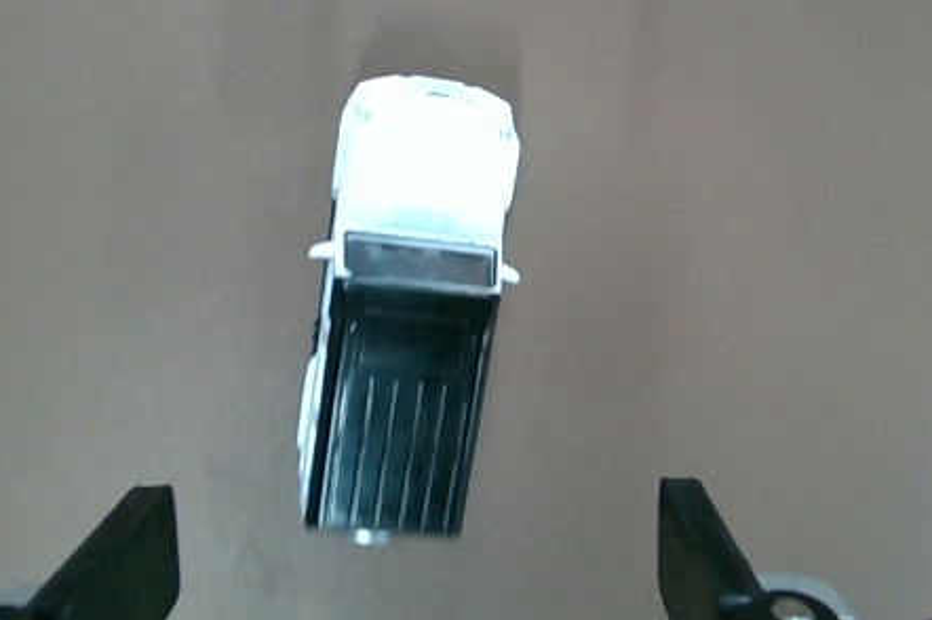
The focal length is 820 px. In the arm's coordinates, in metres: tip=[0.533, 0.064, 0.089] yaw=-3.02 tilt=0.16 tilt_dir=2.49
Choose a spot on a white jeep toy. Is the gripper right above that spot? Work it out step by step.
White jeep toy: pixel (408, 313)
Going straight down, the gripper lands at: (410, 391)
Offset right in the image ≈ 0.001 m
Offset up in the image ≈ 0.021 m
Image right, in the arm's axes = (cos(yaw), sin(yaw)) = (cos(-3.02), sin(-3.02)) = (-0.993, -0.121)
Image up, in the arm's axes = (-sin(yaw), cos(yaw)) = (0.121, -0.993)
Move = offset right × image right + offset up × image up = 0.001 × (-0.993, -0.121) + 0.021 × (0.121, -0.993) = (0.002, -0.021) m
Target = tip + move = (0.533, 0.064) + (0.002, -0.021) = (0.535, 0.043) m
Distance to move = √(0.002² + (-0.021)²) = 0.021 m
Lined up (within 0.02 m)? 0.021 ≥ 0.02, so no
